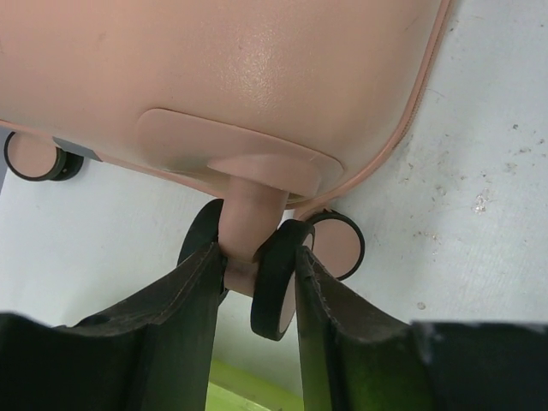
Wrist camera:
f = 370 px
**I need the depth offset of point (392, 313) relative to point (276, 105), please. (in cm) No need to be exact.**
About 20 cm

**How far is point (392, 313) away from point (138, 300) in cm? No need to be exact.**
About 28 cm

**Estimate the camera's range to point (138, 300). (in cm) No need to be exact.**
About 9 cm

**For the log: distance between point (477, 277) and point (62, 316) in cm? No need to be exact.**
About 42 cm

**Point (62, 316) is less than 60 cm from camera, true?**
Yep

